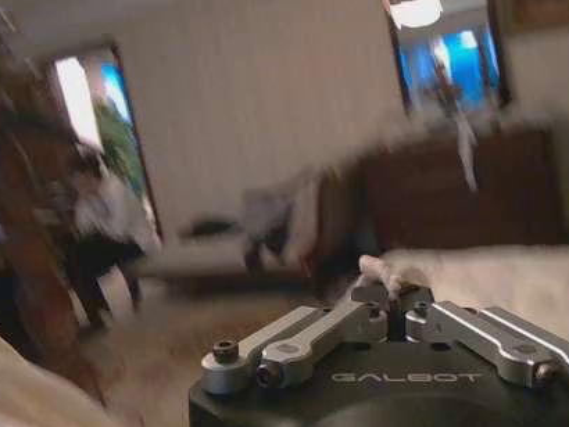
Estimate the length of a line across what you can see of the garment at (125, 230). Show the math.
Physical span ≈ 55.7 cm
Opposite edges: (90, 195), (146, 251)
Apparent span = sqrt((146 - 90)^2 + (251 - 195)^2) = 79 px
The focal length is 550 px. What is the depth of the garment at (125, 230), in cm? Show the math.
Depth = focal length * physical span / apparent span = 550 * 55.7 / 79 = 387.8 cm
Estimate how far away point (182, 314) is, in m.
3.791
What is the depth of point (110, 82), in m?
4.734
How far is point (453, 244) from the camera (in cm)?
333.0
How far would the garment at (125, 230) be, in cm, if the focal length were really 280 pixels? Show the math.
Depth = focal length * physical span / apparent span = 280 * 55.7 / 79 = 197.4 cm
